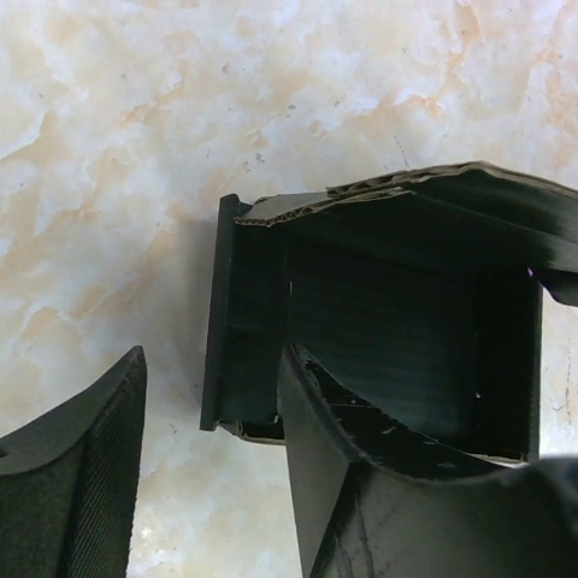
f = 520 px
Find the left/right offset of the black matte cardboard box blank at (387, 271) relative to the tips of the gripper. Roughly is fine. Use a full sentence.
I need to move sideways to line up with the black matte cardboard box blank at (387, 271), and the move is 7 cm to the right.

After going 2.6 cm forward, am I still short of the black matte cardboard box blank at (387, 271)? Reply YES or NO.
YES.

